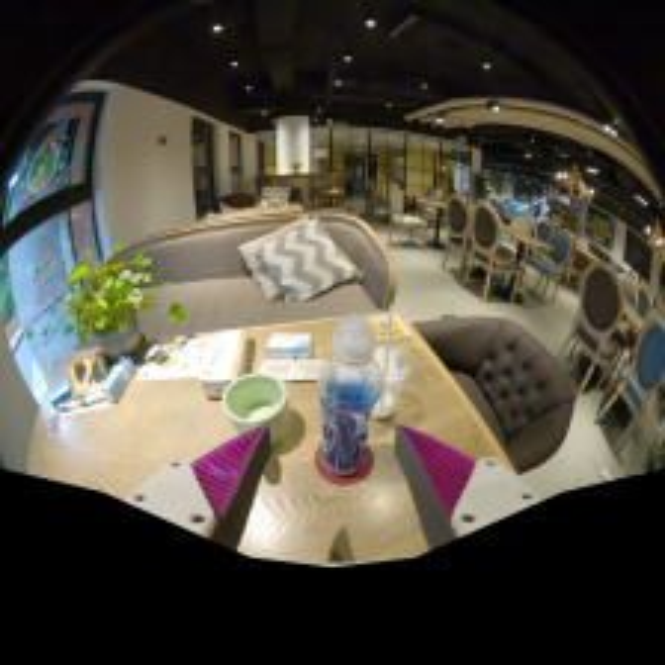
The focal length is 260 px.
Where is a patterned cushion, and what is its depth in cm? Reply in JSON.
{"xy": [304, 262], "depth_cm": 124.0}
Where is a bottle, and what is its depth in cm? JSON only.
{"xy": [348, 384], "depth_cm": 23.2}
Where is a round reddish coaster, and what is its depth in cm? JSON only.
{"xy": [369, 461], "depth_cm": 36.0}
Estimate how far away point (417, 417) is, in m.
0.429
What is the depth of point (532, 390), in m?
0.598
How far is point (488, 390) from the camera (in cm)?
77.1
